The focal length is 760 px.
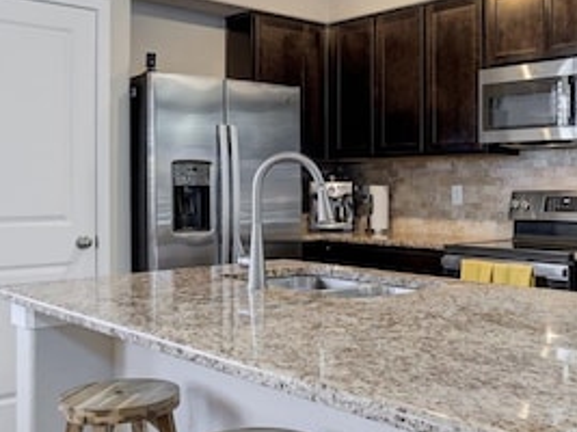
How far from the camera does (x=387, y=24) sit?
14.8ft

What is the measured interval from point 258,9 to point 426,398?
13.0ft

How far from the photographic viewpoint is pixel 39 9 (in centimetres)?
369

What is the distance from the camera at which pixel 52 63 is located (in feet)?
12.3

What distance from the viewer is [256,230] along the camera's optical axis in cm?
216

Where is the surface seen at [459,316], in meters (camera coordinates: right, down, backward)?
(0.39, 0.23, -1.69)

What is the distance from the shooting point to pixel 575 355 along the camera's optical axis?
1275 mm

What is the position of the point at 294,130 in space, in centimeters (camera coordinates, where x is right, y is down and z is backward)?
(5, -49, -435)

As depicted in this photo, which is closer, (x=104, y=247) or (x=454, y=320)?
(x=454, y=320)

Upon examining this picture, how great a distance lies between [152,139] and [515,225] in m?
1.98

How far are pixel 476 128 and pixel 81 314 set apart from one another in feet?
8.67

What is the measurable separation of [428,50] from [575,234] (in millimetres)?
1342

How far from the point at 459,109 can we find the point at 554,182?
0.66m

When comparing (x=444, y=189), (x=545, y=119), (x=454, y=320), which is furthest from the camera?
(x=444, y=189)

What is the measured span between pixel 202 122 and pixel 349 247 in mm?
1128

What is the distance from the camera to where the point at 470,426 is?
939 mm

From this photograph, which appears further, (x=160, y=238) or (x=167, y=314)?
(x=160, y=238)

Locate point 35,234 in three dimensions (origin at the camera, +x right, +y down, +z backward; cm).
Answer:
(-113, 8, -371)

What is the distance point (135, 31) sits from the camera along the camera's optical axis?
456cm

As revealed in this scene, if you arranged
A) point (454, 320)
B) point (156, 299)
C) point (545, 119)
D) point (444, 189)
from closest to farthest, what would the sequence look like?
1. point (454, 320)
2. point (156, 299)
3. point (545, 119)
4. point (444, 189)

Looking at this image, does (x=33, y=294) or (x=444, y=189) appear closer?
(x=33, y=294)

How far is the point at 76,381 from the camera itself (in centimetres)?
238

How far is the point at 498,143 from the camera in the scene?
3851 millimetres
